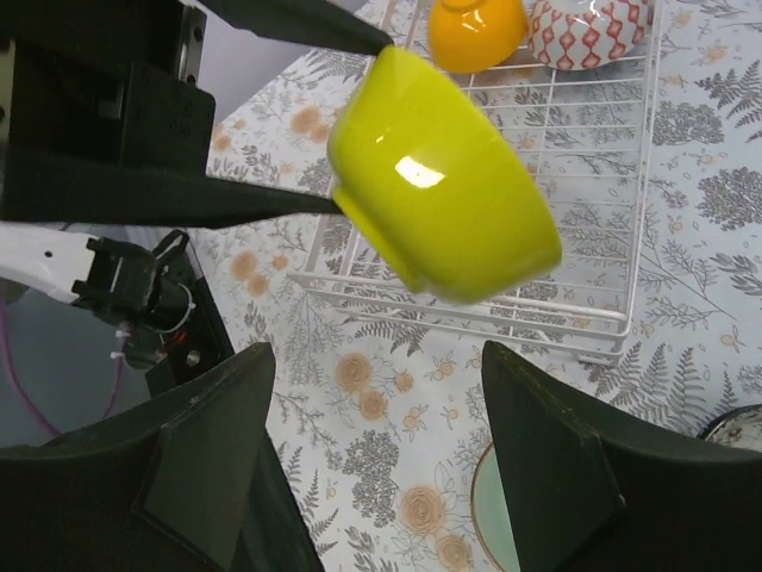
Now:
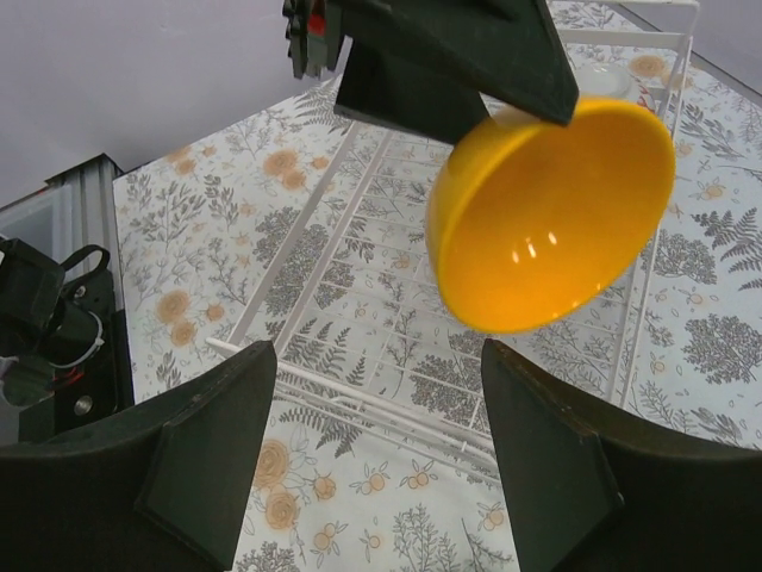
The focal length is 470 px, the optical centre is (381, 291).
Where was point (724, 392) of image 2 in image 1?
[738, 236]
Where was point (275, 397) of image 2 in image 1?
[347, 319]
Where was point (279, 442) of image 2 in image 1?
[358, 354]
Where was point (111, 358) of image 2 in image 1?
[204, 317]
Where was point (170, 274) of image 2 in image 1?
[234, 239]
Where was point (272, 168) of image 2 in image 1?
[299, 127]
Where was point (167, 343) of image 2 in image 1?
[247, 296]
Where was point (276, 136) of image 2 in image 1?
[296, 96]
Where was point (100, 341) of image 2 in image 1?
[192, 305]
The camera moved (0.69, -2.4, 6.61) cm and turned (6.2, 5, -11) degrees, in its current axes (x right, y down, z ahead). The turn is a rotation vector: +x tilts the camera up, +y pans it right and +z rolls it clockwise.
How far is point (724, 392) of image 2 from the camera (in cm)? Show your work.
Match in image 1: (738, 236)
Lens distortion: small
Without the rotation = (738, 236) rotated by (-6.2, -5, 11) degrees = (677, 350)
Parallax in x = 677 - 724 = -47 px
Pixels from centre = 677 - 381 = 296 px
Depth = (focal length · move right - pixels from centre · move ahead) / parallax = (470 · 0.69 - 296 · 6.61) / (-47) = (324.3 - 1956.56) / (-47) = -1632.26 / (-47) = 34.7 cm
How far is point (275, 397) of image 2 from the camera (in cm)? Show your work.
Match in image 1: (347, 319)
Lens distortion: small
Without the rotation = (347, 319) rotated by (-6.2, -5, 11) degrees = (295, 360)
Parallax in y = 360 - 397 = -37 px
Pixels from centre = 360 - 291 = 69 px
Depth = (focal length · move down - pixels from centre · move ahead) / parallax = (470 · (-2.4) - 69 · 6.61) / (-37) = (-1128 - 456.09) / (-37) = -1584.09 / (-37) = 42.8 cm
